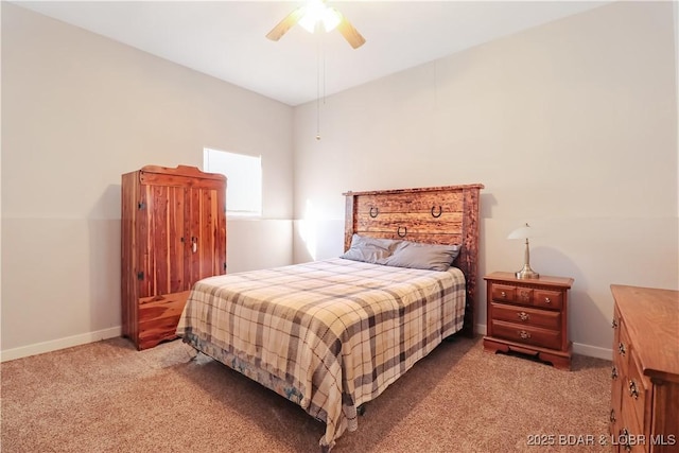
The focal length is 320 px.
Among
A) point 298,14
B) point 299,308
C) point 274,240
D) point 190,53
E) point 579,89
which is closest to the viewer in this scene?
point 299,308

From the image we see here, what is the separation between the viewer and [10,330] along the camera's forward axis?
103 inches

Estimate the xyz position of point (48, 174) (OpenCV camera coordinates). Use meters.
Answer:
(-2.59, -0.46, 2.82)

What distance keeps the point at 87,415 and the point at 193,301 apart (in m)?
0.88

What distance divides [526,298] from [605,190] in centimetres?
113

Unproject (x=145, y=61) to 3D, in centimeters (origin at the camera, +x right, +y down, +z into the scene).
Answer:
(-207, -177, 338)

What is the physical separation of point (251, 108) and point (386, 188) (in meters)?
2.22

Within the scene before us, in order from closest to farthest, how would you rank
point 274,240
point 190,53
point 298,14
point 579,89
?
point 298,14 < point 579,89 < point 190,53 < point 274,240

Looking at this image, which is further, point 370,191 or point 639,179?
point 370,191

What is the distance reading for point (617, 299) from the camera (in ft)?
4.99

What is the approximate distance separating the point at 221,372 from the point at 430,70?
12.0ft

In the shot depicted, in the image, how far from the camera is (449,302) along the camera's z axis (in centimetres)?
278

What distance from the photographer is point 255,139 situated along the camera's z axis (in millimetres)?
4516

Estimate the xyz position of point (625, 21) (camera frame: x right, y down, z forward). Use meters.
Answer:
(2.33, -1.67, 2.58)

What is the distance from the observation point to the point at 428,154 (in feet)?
12.0

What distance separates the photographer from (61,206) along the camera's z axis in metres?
2.88

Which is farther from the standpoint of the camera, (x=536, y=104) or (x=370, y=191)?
(x=370, y=191)

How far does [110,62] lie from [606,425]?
4836 mm

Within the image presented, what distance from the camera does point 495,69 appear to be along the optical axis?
3.17 m

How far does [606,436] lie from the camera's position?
1.67 meters

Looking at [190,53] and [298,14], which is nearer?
[298,14]

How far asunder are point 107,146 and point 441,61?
3.60m

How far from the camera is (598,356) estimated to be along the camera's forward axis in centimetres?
266
